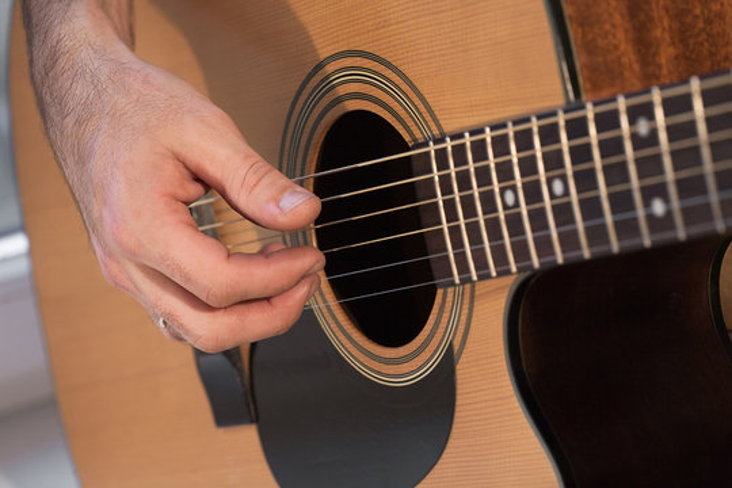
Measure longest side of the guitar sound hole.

10 cm

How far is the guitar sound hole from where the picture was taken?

49 cm

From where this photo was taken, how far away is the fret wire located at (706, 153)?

37 cm

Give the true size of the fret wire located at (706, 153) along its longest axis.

5 cm

